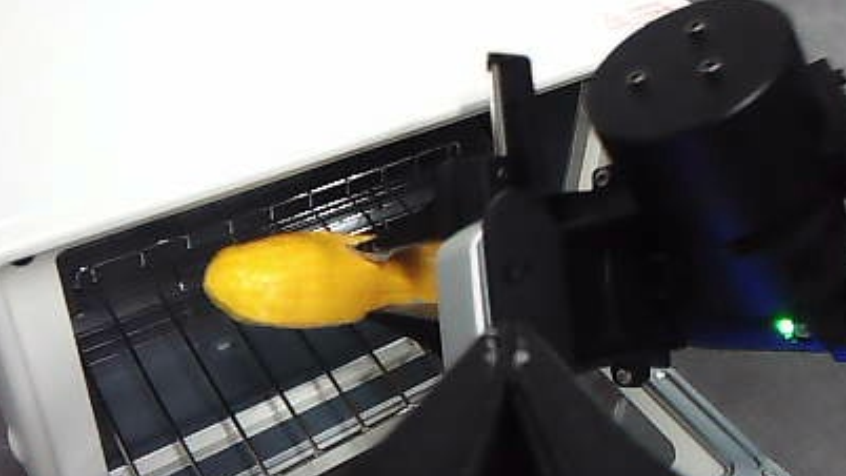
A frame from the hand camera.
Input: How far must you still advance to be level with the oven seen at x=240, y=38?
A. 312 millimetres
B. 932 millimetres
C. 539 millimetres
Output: A
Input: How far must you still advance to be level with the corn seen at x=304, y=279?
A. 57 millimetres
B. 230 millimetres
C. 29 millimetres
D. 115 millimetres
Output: B
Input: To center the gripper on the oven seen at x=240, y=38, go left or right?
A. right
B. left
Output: B
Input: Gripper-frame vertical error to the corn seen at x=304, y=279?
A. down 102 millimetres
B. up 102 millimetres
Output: A
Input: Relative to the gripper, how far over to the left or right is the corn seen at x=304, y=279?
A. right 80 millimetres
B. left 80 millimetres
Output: B
